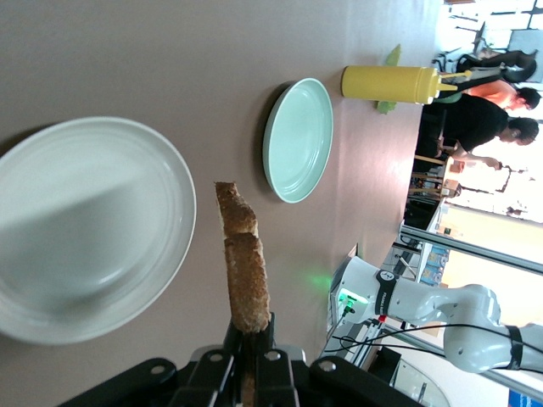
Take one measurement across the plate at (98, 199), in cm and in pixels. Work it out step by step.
Real span: about 19.8 cm
Opposite edges: (97, 117), (97, 336)
Apparent span = 336 - 117 = 219 px
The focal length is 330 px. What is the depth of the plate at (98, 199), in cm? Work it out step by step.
Depth = focal length * real span / apparent span = 330 * 19.8 / 219 = 29.8 cm
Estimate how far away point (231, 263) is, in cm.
14.8
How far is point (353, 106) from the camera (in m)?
0.737
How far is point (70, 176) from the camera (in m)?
0.267
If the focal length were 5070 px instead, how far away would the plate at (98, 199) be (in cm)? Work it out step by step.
Depth = focal length * real span / apparent span = 5070 * 19.8 / 219 = 458.4 cm
